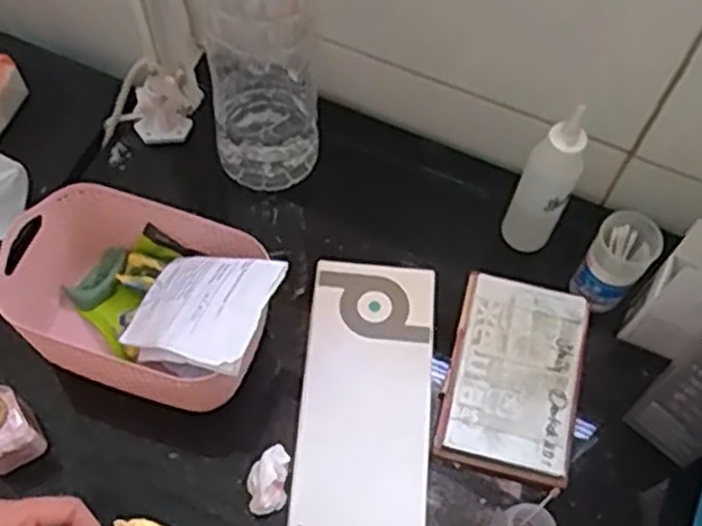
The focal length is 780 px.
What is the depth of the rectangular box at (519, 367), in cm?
56.6
